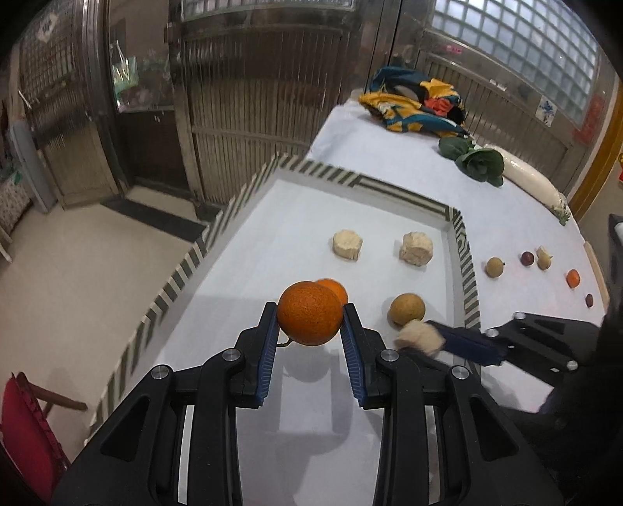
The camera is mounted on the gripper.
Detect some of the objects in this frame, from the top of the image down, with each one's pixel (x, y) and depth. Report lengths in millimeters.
colorful cloth: [405, 100], 427 mm
green leafy vegetable: [451, 148], 397 mm
green leafy vegetable: [486, 164], 381 mm
striped tray: [381, 211], 264 mm
black floor mat: [184, 229], 1217 mm
round brown fruit: [494, 267], 215 mm
round brown fruit: [405, 308], 164 mm

